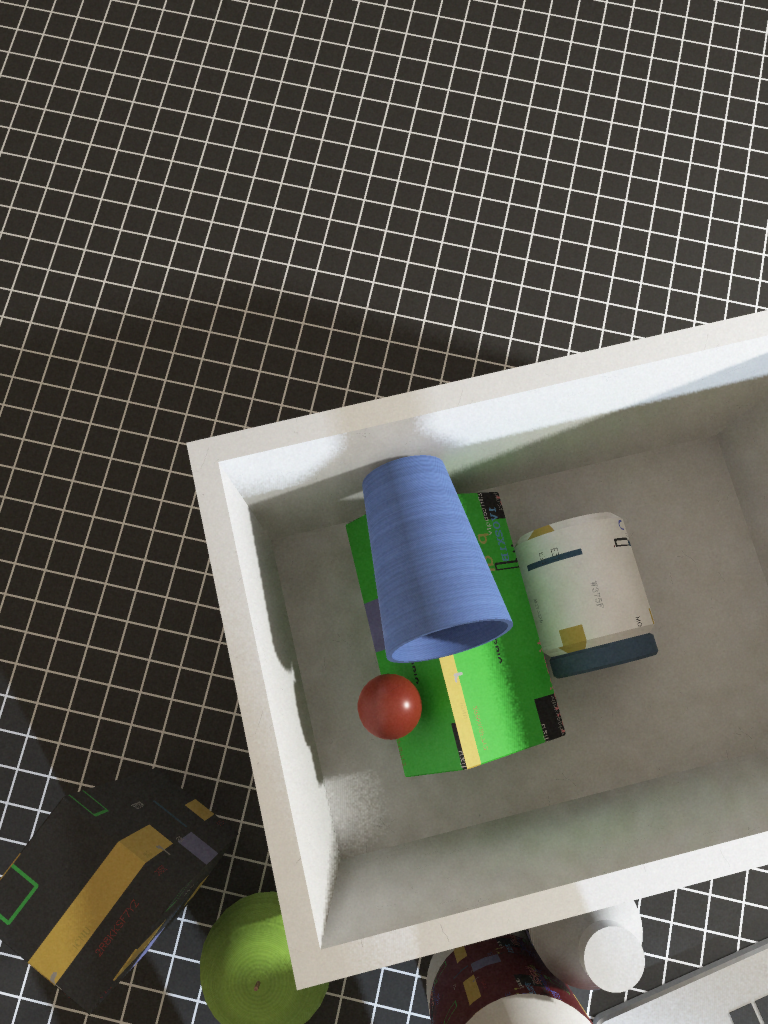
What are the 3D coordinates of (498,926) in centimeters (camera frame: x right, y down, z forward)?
(5.2, 18.7, 38.3)

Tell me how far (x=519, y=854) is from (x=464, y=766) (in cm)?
5.9

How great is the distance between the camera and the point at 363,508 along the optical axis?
0.612 meters

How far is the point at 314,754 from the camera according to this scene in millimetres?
580

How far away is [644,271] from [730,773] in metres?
0.392

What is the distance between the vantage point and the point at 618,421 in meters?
0.545

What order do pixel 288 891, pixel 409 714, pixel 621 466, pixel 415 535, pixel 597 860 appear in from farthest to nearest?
1. pixel 621 466
2. pixel 409 714
3. pixel 415 535
4. pixel 597 860
5. pixel 288 891

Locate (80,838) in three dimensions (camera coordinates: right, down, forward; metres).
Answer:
(-0.151, 0.163, 0.424)

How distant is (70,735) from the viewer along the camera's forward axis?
24.10 inches

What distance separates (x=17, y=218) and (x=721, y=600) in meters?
0.635

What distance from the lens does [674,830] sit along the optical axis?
0.438 meters

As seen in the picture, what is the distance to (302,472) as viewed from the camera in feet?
1.587

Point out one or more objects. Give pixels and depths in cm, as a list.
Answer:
- box (107, 880): 42.0 cm
- ball (389, 706): 50.8 cm

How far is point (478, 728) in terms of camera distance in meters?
0.521

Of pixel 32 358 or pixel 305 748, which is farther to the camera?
pixel 32 358

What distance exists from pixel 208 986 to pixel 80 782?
16.9cm

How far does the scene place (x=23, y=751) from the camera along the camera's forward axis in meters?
0.610

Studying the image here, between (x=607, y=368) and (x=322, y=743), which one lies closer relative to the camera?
(x=607, y=368)
